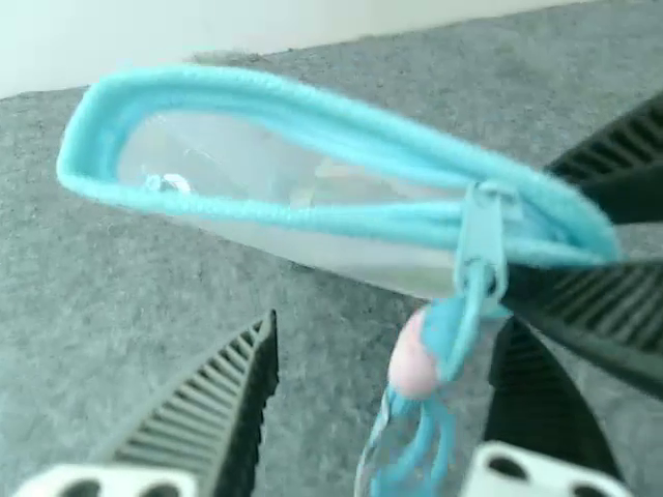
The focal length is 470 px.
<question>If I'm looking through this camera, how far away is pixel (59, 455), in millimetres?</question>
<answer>It's roughly 230mm from the lens.</answer>
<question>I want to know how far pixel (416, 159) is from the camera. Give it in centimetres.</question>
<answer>Close to 10.2cm.</answer>
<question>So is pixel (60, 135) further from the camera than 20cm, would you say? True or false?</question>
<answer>true</answer>
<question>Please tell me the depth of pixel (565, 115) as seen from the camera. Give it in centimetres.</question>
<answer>Roughly 37.1cm from the viewpoint.</answer>
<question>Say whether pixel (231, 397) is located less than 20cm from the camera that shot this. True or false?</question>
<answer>true</answer>
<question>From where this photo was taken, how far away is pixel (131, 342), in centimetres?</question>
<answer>Somewhere near 26.3cm.</answer>
